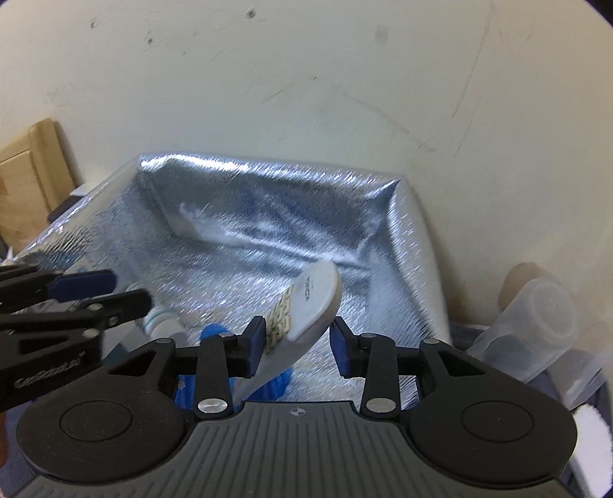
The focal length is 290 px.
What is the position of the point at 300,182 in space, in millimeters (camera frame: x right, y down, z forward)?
(1, -66, 249)

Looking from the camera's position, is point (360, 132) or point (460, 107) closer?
point (460, 107)

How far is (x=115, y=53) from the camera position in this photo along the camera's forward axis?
0.224m

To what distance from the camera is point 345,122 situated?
23.4 cm

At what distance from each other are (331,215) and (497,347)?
0.189 m

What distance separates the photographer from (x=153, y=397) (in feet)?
0.183

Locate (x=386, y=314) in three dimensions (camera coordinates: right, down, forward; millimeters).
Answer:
(67, 44, 211)

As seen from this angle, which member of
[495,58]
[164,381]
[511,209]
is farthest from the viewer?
[511,209]

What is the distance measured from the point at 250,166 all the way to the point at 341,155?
0.280ft

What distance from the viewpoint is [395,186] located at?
0.779ft

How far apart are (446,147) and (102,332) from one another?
0.924 ft

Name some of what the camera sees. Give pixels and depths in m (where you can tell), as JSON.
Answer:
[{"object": "clear plastic container", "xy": [536, 326]}, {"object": "silver foil-lined box", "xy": [413, 230], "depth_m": 0.199}, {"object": "white bottle", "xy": [165, 326]}, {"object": "white remote", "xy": [313, 295]}]

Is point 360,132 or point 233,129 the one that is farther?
point 233,129

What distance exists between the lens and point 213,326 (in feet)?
0.806

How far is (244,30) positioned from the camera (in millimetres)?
195

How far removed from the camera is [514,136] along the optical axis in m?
0.186

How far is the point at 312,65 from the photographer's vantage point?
8.15 inches

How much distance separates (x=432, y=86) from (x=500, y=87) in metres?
0.064
